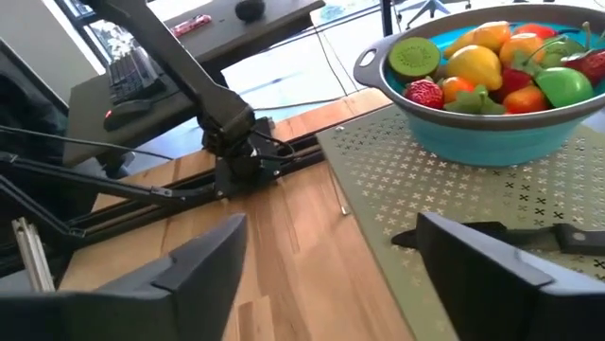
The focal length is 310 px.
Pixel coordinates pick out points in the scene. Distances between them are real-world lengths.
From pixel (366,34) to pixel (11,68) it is 269 cm.
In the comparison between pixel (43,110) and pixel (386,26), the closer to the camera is pixel (43,110).
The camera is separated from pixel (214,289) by 8 cm.
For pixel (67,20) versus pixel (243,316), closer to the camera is pixel (243,316).
